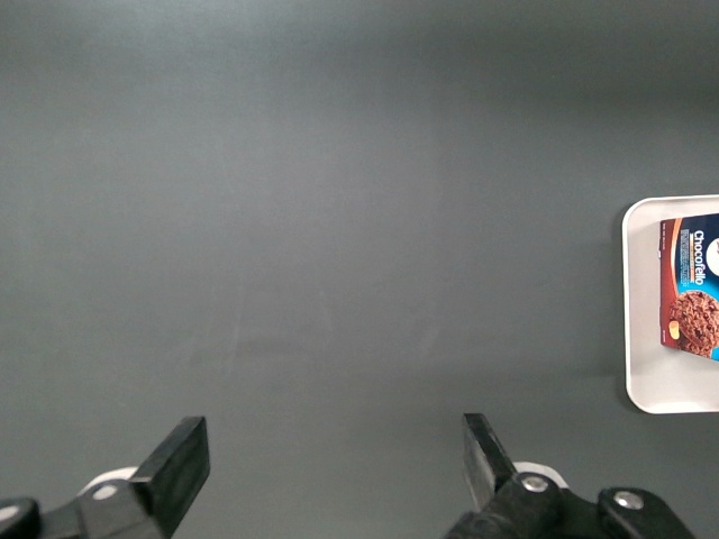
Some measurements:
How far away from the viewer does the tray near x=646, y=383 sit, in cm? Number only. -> 53.3
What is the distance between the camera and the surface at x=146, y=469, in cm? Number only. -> 11.5
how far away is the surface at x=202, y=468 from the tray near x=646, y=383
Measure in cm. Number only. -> 56.3
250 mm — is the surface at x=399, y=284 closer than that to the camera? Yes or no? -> No
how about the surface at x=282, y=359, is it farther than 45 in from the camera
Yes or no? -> No
